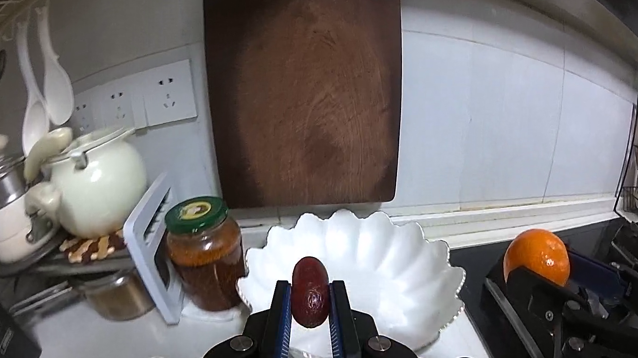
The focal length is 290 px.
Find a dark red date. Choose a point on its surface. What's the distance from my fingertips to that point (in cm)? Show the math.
Where the fingertips would meet: pixel (308, 290), depth ≈ 13.1 cm
Dark red date: pixel (309, 291), depth ≈ 11.4 cm
Forward = object depth − fingertip depth = 11.4 − 13.1 = -1.7 cm
Right of the fingertips ≈ 0.1 cm
Down from the fingertips ≈ -0.4 cm
Straight-line distance = √(forward² + right² + down²) = √((-1.7)² + 0.1² + (-0.4)²) = 1.7 cm
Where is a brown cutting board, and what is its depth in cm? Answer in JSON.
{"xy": [304, 85], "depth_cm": 35.6}
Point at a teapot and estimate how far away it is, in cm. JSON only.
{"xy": [95, 183], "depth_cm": 28.1}
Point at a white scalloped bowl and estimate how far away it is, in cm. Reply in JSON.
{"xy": [402, 268], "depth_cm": 41.8}
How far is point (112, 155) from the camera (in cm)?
29.9
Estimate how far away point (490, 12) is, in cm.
31.4
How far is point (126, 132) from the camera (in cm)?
32.0
